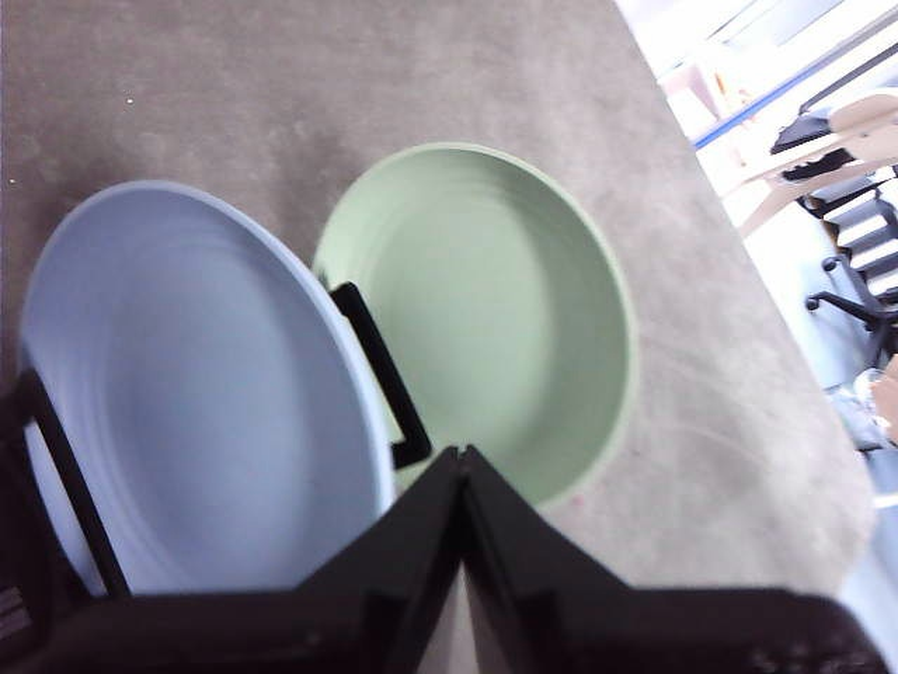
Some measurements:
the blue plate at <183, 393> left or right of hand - left
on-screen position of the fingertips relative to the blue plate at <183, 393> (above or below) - below
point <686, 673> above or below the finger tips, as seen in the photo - below
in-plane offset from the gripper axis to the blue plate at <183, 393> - 0.116 m left / 0.044 m down
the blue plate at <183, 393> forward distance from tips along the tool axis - 0.137 m
